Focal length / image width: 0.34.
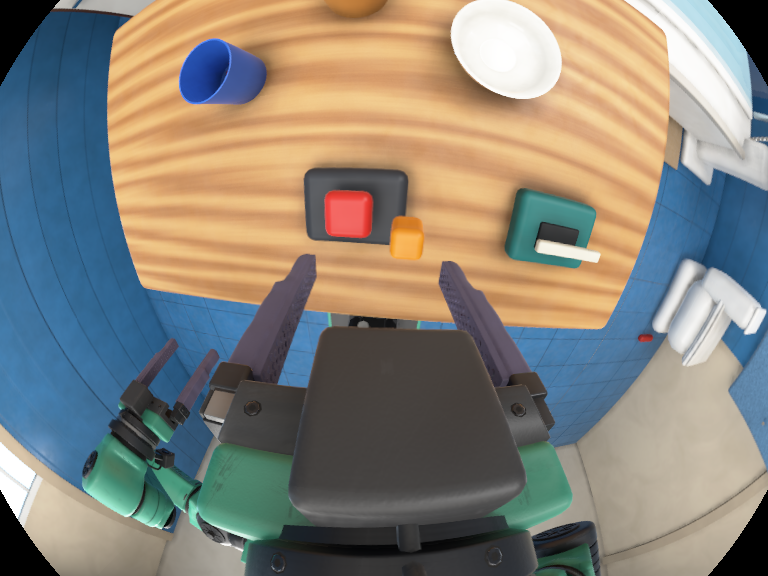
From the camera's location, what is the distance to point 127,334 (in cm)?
125.5

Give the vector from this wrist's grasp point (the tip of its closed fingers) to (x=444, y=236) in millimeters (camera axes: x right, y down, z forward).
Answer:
(79, -52, 149)

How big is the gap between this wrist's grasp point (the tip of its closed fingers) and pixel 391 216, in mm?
132

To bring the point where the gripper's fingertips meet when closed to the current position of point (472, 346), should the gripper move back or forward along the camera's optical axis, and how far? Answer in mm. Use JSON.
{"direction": "back", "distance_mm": 121}

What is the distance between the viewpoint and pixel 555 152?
0.242m

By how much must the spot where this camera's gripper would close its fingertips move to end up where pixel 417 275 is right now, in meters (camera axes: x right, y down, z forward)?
(0.048, -0.004, 0.181)

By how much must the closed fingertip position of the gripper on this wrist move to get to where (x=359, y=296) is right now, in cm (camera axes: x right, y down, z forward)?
(-3.2, 2.5, 20.6)

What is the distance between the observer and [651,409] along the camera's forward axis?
4.303 feet

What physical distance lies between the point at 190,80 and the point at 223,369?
31.6 centimetres

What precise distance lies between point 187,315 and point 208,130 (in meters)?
1.808

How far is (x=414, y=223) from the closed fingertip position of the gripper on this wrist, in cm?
5.8

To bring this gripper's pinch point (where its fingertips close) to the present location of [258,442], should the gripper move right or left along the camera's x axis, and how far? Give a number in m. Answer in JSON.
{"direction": "left", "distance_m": 0.024}

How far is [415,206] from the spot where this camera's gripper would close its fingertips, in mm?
162

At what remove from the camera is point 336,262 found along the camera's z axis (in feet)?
1.142

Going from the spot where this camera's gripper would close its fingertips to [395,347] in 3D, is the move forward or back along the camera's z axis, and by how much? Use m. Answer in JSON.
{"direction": "back", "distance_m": 0.122}

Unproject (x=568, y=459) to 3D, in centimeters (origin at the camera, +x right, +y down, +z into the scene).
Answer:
(224.1, 208.3, 212.5)

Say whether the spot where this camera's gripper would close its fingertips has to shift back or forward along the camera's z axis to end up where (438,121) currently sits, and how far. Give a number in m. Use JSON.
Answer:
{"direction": "forward", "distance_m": 0.076}

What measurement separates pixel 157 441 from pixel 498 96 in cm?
56.5

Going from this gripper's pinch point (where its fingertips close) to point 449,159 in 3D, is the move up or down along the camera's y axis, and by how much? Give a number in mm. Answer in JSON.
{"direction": "up", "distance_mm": 134}

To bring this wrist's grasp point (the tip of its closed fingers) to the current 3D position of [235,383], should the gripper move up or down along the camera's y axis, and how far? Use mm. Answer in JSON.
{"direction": "down", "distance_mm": 41}
